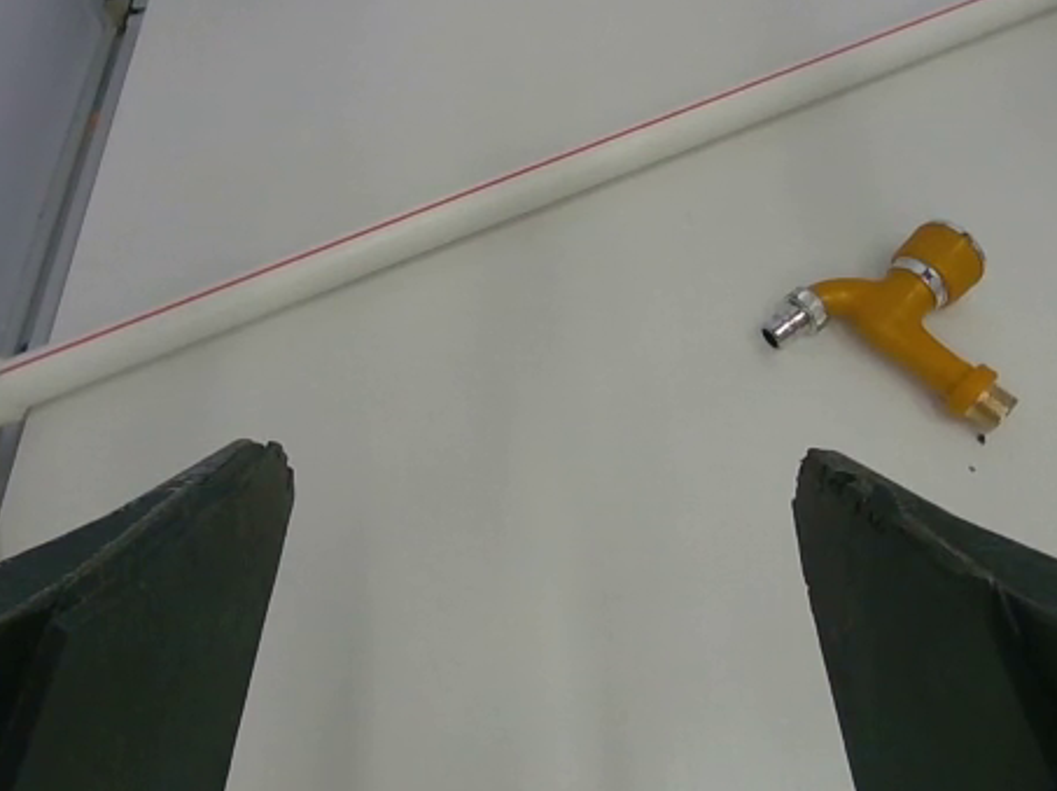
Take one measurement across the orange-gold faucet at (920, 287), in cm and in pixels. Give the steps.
Actual size: about 7.1 cm
Opposite edges: (891, 361), (946, 225)
Apparent size = sqrt((946 - 891)^2 + (361 - 225)^2) = 147 px
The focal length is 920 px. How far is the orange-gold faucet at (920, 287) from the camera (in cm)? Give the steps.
Distance from the camera = focal length * actual size / apparent size = 920 * 7.1 / 147 = 44.4 cm
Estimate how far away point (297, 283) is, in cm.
46.6
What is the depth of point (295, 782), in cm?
35.6
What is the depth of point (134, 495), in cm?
42.5
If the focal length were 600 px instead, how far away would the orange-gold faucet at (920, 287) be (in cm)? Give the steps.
Distance from the camera = focal length * actual size / apparent size = 600 * 7.1 / 147 = 29.0 cm
